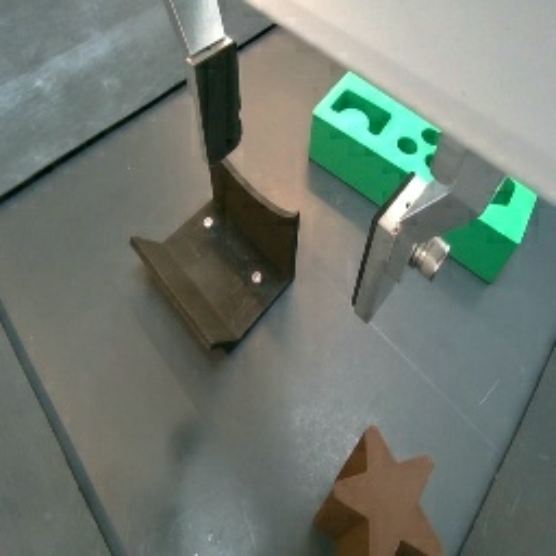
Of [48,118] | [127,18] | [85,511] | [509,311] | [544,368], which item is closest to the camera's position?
[85,511]

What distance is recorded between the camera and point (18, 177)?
395 mm

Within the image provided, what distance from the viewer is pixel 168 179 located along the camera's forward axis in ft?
1.33

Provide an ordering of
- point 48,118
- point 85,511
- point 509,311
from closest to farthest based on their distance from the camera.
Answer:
point 85,511 → point 509,311 → point 48,118

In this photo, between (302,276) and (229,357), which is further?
(302,276)

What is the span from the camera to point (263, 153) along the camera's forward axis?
427mm

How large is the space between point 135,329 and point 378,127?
0.32m

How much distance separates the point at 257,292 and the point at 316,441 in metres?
0.12

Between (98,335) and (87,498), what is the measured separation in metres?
0.11

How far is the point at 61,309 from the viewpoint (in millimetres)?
329

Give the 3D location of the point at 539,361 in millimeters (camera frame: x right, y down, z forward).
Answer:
(246, 58, 308)

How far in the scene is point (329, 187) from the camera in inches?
15.82

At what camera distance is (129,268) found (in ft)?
1.15

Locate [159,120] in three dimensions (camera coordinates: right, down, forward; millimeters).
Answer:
(-151, -159, 455)

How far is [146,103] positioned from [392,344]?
390 mm

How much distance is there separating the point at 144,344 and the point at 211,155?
0.19 m

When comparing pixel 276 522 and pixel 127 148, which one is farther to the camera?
pixel 127 148

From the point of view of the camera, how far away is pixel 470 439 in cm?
27.8

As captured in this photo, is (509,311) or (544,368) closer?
(544,368)

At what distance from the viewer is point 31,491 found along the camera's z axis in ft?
0.76

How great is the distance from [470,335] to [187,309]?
0.26 meters

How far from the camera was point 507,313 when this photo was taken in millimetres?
329

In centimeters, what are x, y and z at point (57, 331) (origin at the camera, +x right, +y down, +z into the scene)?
(-20.4, 3.8, 31.9)
